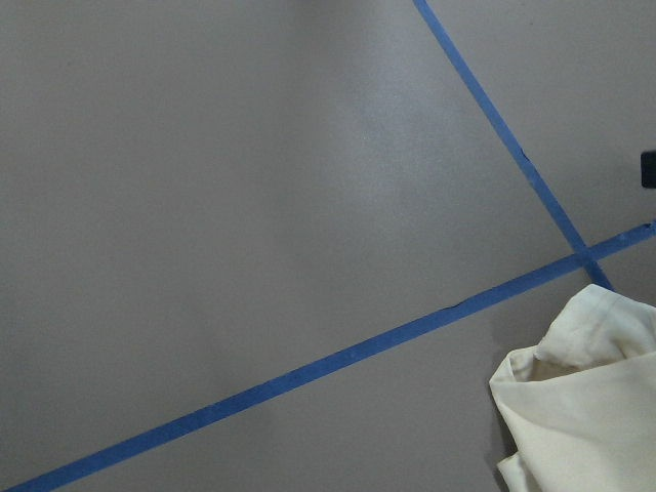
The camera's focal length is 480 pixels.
[request] Give the depth of the point at column 427, row 443 relative to the camera.
A: 0.422 meters B: 0.274 meters C: 1.003 meters D: 0.651 meters
[reply] B
[request] From the camera's point of view, which is nearer: the point at column 338, row 442 or the point at column 599, row 136?
A: the point at column 599, row 136 B: the point at column 338, row 442
[reply] B
[request] Let me check the distance from the point at column 371, row 135 to the point at column 427, row 443.
A: 0.208 meters B: 0.125 meters C: 0.347 meters D: 0.075 meters
[reply] A
[request] What's the z-distance of the point at column 371, row 135 from the camera?
A: 0.346 meters B: 1.266 meters C: 2.423 meters D: 0.662 meters
[reply] A
[request] How far into the scene is the point at column 274, row 264, counting from the camera?
A: 0.157 meters B: 0.311 meters
[reply] B
[request] Looking at this photo, what's the depth of the point at column 548, row 162?
A: 0.339 meters B: 0.681 meters C: 1.366 meters D: 2.741 meters
[reply] A
[request] Say the depth of the point at column 133, row 226.
A: 0.205 meters B: 0.320 meters
[reply] B
